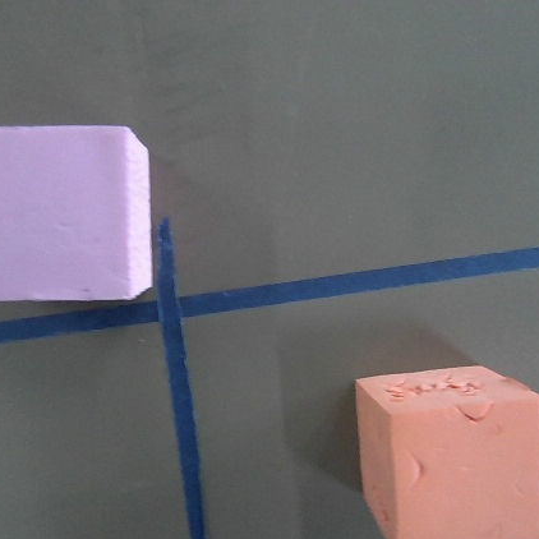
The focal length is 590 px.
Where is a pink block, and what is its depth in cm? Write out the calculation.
Position in the image: (47, 222)
Opposite edges: (44, 127), (47, 299)
Span in pixels = √((47 − 44)² + (299 − 127)²) = 172 px
Physical span ≈ 5.8 cm
Depth = focal length × physical span ÷ span in pixels = 590 × 5.8 ÷ 172 = 19.9 cm
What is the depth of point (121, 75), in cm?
25.4
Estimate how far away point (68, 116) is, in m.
0.254
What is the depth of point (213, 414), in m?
0.276
